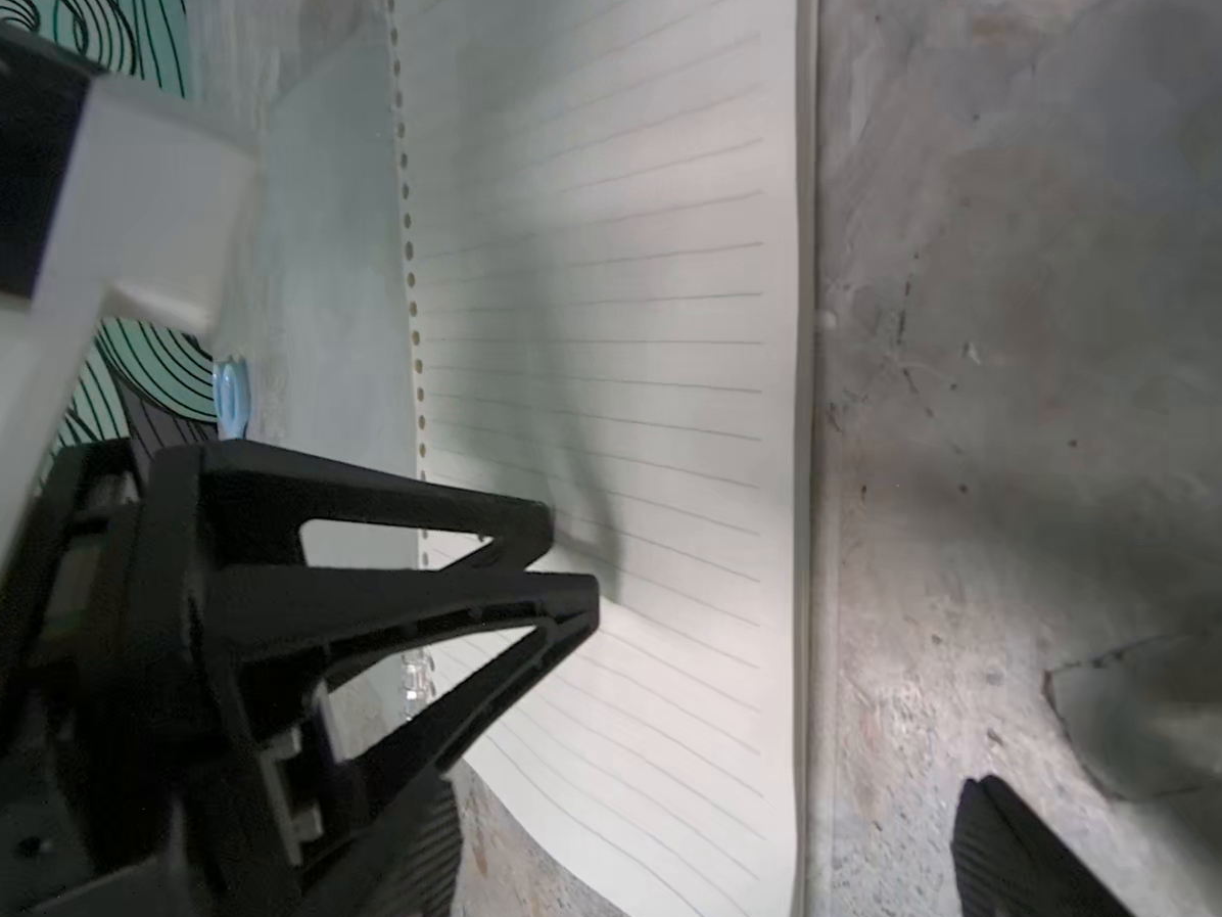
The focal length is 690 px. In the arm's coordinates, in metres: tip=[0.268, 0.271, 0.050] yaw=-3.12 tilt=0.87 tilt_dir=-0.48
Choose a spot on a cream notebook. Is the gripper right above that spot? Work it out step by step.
Cream notebook: at (600, 19)
Going straight down, the gripper lands at: (881, 700)
Error right in the image ~ -0.077 m
Error up in the image ~ 0.136 m
Image right, in the arm's axes = (cos(yaw), sin(yaw)) = (cos(-3.12), sin(-3.12)) = (-1.000, -0.022)
Image up, in the arm's axes = (-sin(yaw), cos(yaw)) = (0.022, -1.000)
Move = error right * image right + error up * image up = -0.077 * (-1.000, -0.022) + 0.136 * (0.022, -1.000) = (0.080, -0.134) m
Goal = tip + move = (0.268, 0.271) + (0.080, -0.134) = (0.348, 0.137) m
Length of the move = sqrt(0.080**2 + (-0.134)**2) = 0.156 m
Lined up (within 0.02 m)? 0.156 >= 0.02, so no
